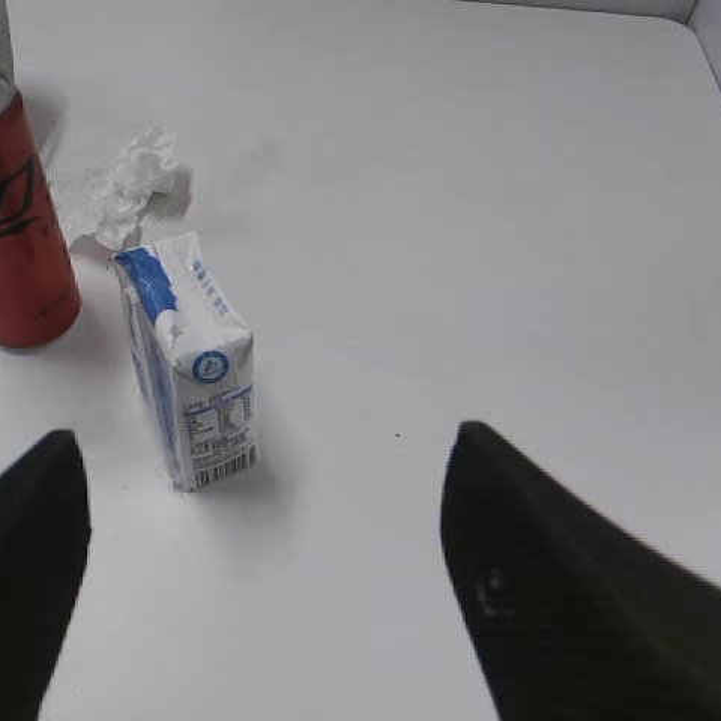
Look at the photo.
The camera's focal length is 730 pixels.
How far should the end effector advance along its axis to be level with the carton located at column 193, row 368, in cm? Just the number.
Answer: 14.5
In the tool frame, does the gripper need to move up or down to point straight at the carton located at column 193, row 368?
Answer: down
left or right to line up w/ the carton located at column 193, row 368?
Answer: left
